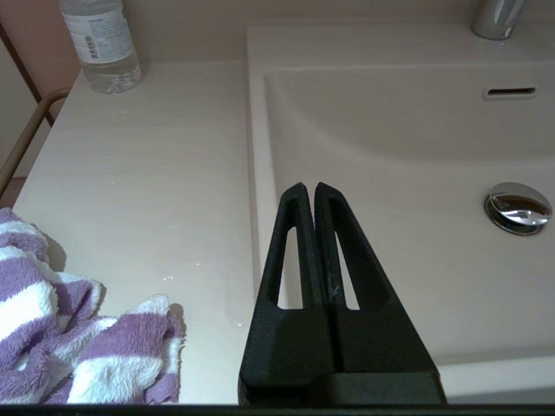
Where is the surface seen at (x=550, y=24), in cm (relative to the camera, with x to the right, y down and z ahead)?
(35.4, -23.8, 48.3)

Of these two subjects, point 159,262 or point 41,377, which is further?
point 159,262

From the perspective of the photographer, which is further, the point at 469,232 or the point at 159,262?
the point at 469,232

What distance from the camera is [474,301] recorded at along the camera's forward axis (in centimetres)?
34.6

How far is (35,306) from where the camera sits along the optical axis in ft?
0.74

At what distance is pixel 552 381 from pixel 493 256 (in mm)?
209

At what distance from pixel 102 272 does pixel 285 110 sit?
0.820 ft

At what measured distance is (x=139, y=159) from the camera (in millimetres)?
374

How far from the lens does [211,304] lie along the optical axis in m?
0.27

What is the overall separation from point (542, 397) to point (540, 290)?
193 millimetres

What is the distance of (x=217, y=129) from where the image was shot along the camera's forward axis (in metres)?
0.41

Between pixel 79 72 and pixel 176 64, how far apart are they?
0.390ft

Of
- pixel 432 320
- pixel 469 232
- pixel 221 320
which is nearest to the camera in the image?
pixel 221 320

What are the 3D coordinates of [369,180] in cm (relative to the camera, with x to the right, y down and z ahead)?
(10.9, -3.3, 44.8)

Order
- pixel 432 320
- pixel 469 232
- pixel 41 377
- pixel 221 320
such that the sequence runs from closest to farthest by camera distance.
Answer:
pixel 41 377
pixel 221 320
pixel 432 320
pixel 469 232

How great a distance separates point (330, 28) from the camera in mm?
471

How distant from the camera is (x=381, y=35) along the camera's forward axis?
45.9cm

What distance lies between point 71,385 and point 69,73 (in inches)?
17.37

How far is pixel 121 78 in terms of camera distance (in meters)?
0.44

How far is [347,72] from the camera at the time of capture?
41.2cm

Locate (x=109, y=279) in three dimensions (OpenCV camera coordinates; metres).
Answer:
(-0.127, 0.054, 0.283)

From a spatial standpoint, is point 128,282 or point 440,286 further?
point 440,286

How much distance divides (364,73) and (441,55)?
0.325 feet
